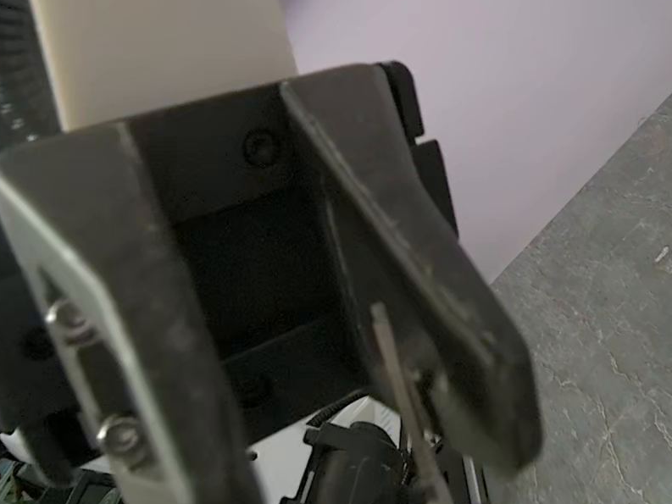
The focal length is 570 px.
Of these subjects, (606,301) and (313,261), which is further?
(606,301)

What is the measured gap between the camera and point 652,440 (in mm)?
357

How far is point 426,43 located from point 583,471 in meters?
0.41

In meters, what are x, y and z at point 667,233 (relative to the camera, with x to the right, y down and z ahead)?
(0.280, -0.014, 0.436)

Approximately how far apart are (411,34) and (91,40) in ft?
1.67

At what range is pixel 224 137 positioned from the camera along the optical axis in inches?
4.58

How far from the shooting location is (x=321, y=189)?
11.9 centimetres

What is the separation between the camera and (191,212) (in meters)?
0.12

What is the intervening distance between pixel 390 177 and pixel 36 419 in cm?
8.6

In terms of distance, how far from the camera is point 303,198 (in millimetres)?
128

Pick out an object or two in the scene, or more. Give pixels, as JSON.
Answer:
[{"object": "thin key", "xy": [408, 400]}]

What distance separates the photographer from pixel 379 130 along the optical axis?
0.331ft

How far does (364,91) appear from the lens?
110 millimetres

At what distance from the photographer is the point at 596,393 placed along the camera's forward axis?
42.1 centimetres

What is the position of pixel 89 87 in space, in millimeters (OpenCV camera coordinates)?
(-47, -31, 126)

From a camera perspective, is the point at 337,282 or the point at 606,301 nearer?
the point at 337,282

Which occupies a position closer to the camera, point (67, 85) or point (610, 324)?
point (67, 85)

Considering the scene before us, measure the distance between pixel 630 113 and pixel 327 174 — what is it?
610 millimetres
